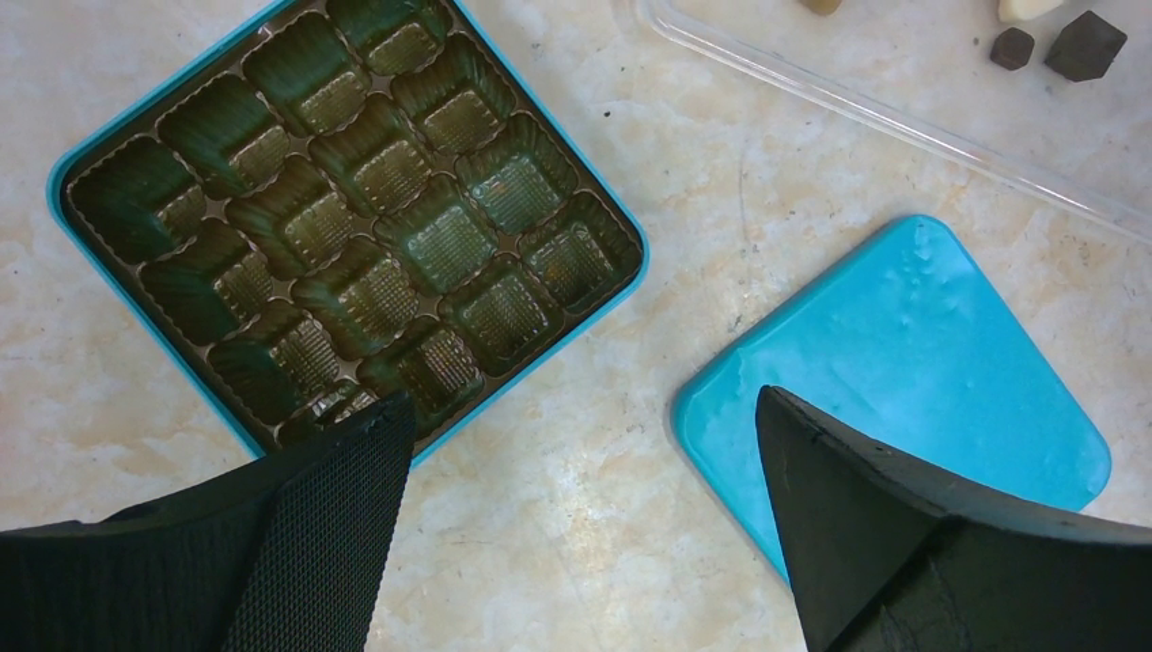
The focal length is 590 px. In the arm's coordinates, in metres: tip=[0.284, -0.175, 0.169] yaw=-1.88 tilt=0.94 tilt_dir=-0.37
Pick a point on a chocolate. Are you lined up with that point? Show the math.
Chocolate: at (1090, 41)
Where the gripper would land if lowered straight down: (560, 384)
Gap right in the image: about 0.278 m
Gap up in the image: about 0.183 m
Image right, in the arm's axes = (cos(yaw), sin(yaw)) = (cos(-1.88), sin(-1.88)) = (-0.304, -0.953)
Image up, in the arm's axes = (-sin(yaw), cos(yaw)) = (0.953, -0.304)
Move = gap right * image right + gap up * image up = 0.278 * (-0.304, -0.953) + 0.183 * (0.953, -0.304) = (0.090, -0.321) m
Target = tip + move = (0.284, -0.175) + (0.090, -0.321) = (0.374, -0.496) m
Length of the move = sqrt(0.090^2 + (-0.321)^2) = 0.333 m
Lined up (within 0.02 m)? 0.333 >= 0.02, so no
